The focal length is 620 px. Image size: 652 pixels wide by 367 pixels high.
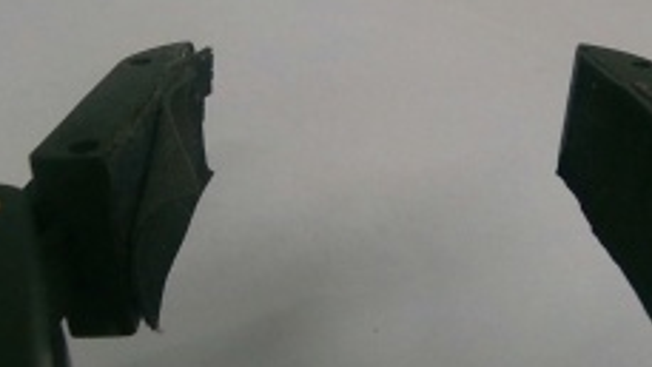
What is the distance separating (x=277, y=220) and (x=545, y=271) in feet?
0.215

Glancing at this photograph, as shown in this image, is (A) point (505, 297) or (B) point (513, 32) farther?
(B) point (513, 32)

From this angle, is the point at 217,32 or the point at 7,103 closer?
the point at 7,103

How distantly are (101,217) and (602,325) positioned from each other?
11.7cm

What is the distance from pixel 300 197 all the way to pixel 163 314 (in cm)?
4.1

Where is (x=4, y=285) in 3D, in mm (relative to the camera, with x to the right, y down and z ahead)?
(-32, 10, 64)

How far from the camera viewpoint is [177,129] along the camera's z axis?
96 mm

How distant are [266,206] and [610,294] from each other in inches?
3.37

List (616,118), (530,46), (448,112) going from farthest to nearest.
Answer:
1. (530,46)
2. (448,112)
3. (616,118)

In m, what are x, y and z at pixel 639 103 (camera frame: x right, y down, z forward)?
(0.045, -0.011, 0.085)

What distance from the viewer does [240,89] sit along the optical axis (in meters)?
0.165

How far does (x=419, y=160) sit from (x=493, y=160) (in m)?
0.022

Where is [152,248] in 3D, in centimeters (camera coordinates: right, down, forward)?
(-2.4, 0.9, 9.0)

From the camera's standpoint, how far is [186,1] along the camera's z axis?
0.180 m

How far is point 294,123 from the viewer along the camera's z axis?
0.161m

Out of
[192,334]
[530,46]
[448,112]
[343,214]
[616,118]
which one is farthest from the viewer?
[530,46]

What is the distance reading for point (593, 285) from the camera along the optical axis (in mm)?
150

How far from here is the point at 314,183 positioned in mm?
152

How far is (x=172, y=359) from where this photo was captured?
12.3 cm

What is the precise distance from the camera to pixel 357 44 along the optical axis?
183 mm

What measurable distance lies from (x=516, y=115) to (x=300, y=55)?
6.6 centimetres

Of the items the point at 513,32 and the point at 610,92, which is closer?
the point at 610,92

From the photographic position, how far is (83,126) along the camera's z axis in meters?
0.082
